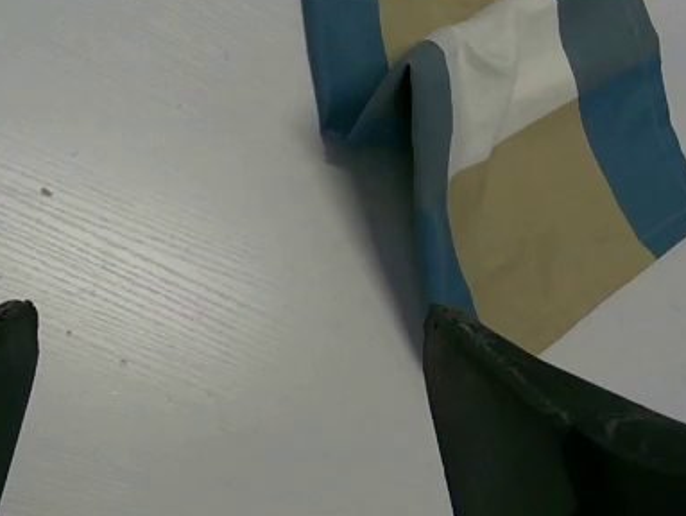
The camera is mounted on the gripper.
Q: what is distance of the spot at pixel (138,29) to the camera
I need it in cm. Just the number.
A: 43
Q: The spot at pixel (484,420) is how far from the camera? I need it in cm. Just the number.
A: 11
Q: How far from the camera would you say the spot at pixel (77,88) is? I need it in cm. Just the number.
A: 40
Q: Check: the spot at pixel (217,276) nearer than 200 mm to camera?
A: No.
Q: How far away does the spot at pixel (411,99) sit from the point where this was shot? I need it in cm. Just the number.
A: 46
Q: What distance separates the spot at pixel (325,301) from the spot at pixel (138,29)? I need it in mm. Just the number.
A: 210
